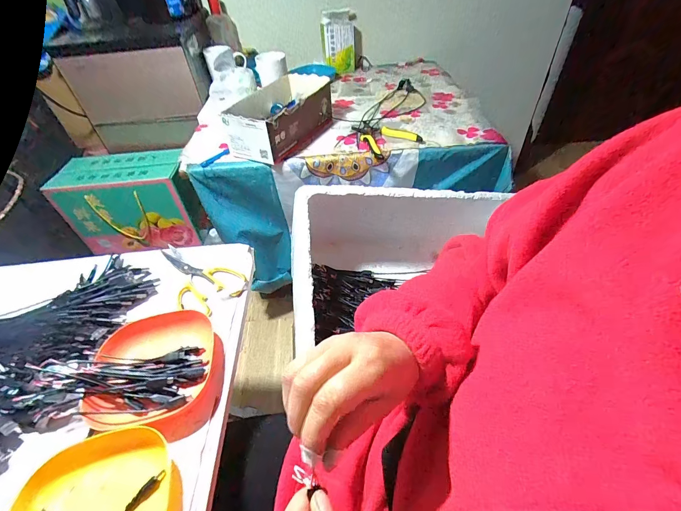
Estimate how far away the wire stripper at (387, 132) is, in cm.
77.0
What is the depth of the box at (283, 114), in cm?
75.6
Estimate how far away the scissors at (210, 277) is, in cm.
50.4
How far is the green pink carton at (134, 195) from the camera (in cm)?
95.0
